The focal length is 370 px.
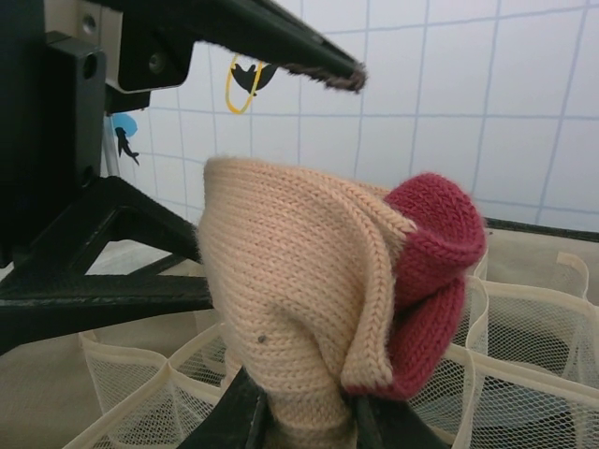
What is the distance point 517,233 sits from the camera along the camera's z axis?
0.995 ft

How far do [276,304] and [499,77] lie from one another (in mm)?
362

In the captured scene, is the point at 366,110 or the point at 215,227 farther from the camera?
the point at 366,110

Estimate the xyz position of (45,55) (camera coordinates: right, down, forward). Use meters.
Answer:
(-0.069, -0.045, 0.097)

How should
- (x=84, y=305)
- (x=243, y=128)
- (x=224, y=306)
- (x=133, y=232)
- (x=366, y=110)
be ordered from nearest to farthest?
(x=224, y=306), (x=84, y=305), (x=133, y=232), (x=366, y=110), (x=243, y=128)

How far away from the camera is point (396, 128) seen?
39.6cm

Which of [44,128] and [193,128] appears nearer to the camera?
[44,128]

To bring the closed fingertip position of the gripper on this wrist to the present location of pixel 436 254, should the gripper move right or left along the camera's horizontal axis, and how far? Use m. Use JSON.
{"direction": "right", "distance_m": 0.021}

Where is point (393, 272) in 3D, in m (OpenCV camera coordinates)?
(0.016, 0.009, 0.066)

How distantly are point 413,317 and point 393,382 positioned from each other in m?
0.014

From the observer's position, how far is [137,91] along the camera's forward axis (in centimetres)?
15.4

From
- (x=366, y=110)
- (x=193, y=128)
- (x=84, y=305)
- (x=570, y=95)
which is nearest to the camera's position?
(x=84, y=305)

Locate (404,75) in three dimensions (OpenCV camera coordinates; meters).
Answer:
(0.105, -0.155, 0.377)

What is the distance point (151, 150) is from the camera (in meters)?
0.621

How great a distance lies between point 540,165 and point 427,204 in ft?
1.082

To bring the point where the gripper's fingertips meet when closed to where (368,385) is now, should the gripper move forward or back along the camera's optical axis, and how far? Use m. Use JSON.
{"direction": "back", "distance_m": 0.031}

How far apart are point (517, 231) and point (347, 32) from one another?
26.8 centimetres

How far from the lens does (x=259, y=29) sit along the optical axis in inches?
2.73

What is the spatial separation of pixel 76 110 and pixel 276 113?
1.255 ft

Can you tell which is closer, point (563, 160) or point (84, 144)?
point (84, 144)

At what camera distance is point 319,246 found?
0.064 meters

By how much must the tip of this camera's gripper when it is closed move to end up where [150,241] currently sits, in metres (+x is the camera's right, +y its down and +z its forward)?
(-0.060, -0.028, 0.044)

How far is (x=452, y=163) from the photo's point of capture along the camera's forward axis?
14.75 inches

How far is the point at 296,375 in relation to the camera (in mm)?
62

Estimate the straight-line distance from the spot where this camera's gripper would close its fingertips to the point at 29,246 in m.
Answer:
0.090

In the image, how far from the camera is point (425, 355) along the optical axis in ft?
0.213

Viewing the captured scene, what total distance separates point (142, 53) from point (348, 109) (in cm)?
30.3
